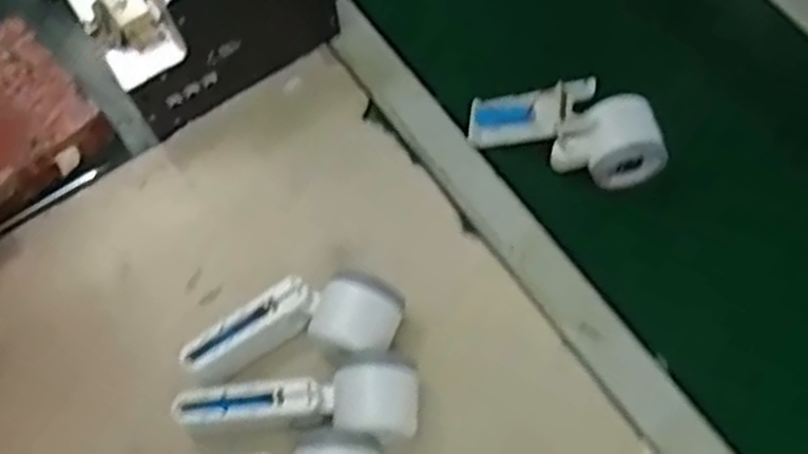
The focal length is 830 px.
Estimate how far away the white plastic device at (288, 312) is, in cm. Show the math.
Opposite edges: (181, 349), (404, 308)
Actual span ~ 16.9 cm
Span in pixels = sqrt((404 - 181)**2 + (349 - 308)**2) = 227 px
Distance from the camera = focal length * actual span / span in pixels = 830 * 16.9 / 227 = 61.8 cm
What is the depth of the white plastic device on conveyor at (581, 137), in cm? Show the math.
Opposite edges: (474, 99), (667, 162)
Actual span ~ 16.4 cm
Span in pixels = sqrt((667 - 474)**2 + (162 - 99)**2) = 203 px
Distance from the camera = focal length * actual span / span in pixels = 830 * 16.4 / 203 = 67.1 cm
